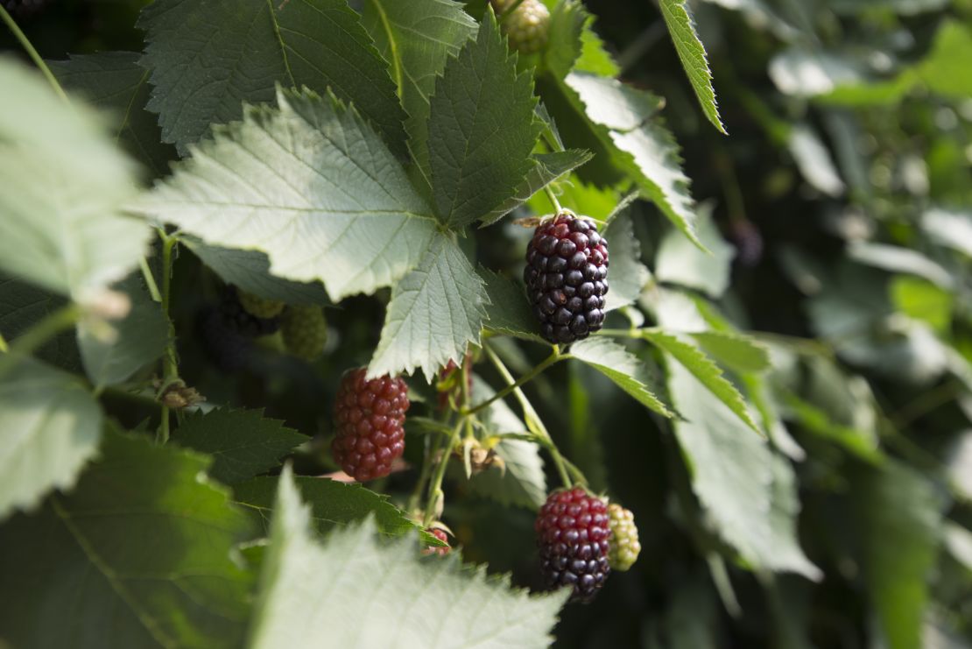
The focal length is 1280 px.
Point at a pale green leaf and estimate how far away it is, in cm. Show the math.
Position in the image: (303, 196)
Edge pixels: (178, 167), (434, 229)
Size in pixels = √((434 − 178)² + (229 − 167)²) = 263 px
Actual size ≈ 4.8 cm
Distance = focal length × actual size ÷ size in pixels = 1280 × 4.8 ÷ 263 = 23.4 cm
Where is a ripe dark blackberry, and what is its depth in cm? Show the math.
Position in the image: (567, 278)
Edge pixels: (566, 212), (568, 342)
Size in pixels = √((568 − 566)² + (342 − 212)²) = 130 px
Actual size ≈ 2.7 cm
Distance = focal length × actual size ÷ size in pixels = 1280 × 2.7 ÷ 130 = 26.6 cm
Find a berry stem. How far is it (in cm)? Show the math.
Position in the image: (535, 418)
Edge pixels: (488, 345), (573, 485)
Size in pixels = √((573 − 488)² + (485 − 345)²) = 164 px
Actual size ≈ 3.7 cm
Distance = focal length × actual size ÷ size in pixels = 1280 × 3.7 ÷ 164 = 28.9 cm
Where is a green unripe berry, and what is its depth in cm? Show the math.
Position in the image: (622, 539)
Edge pixels: (620, 505), (624, 570)
Size in pixels = √((624 − 620)² + (570 − 505)²) = 65 px
Actual size ≈ 1.5 cm
Distance = focal length × actual size ÷ size in pixels = 1280 × 1.5 ÷ 65 = 29.5 cm
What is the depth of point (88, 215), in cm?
20.1
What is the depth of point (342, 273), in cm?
22.9
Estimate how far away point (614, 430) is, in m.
0.37
